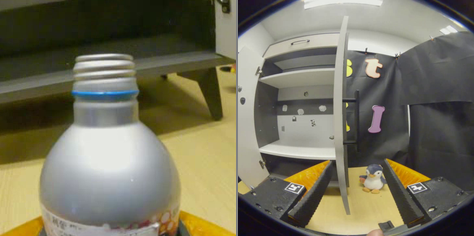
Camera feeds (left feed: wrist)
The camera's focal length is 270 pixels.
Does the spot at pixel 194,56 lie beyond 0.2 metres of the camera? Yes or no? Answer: Yes
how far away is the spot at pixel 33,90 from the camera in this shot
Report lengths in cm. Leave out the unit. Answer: 28.4
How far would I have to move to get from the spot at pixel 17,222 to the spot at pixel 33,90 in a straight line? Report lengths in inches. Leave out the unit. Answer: 6.8
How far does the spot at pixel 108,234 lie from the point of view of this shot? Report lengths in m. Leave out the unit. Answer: 0.083
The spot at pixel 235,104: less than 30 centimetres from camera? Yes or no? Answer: No
